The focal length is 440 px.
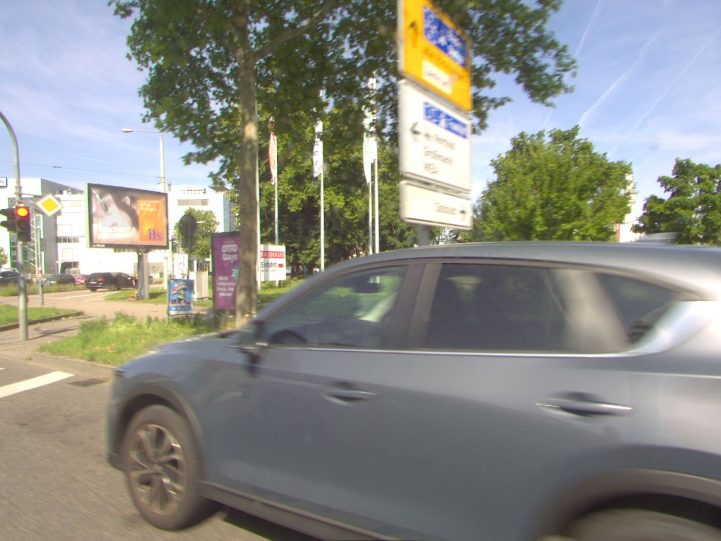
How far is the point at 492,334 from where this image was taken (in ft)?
8.70

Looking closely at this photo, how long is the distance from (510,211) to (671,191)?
23.8 meters

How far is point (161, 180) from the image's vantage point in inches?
1231

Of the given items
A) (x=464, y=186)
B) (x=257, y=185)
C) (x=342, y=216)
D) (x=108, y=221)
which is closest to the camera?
(x=464, y=186)

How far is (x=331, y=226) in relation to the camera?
4745 centimetres

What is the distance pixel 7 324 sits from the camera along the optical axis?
12.7 metres

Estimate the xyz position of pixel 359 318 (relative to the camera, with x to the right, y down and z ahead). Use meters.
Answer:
(0.00, 0.40, 3.80)

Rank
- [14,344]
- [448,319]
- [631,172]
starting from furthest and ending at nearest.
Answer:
1. [631,172]
2. [14,344]
3. [448,319]

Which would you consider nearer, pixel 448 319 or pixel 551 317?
pixel 551 317

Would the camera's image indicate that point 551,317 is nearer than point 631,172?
Yes

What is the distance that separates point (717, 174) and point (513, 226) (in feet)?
78.8

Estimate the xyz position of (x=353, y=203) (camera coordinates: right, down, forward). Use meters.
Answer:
(-0.68, -6.52, 44.95)

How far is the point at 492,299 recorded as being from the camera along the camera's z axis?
8.73ft

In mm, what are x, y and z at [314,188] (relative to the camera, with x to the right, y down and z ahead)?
(-4512, -7830, 44464)

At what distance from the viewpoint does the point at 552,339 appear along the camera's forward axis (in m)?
3.00

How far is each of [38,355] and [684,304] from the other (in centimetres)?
1008

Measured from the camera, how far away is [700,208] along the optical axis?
1096 inches

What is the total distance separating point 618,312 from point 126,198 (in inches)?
936

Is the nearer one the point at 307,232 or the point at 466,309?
the point at 466,309

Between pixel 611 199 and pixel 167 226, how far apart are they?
20310 millimetres

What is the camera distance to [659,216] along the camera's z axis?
1107 inches

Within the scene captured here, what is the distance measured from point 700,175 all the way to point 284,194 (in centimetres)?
3549

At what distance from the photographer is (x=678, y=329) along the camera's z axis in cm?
165
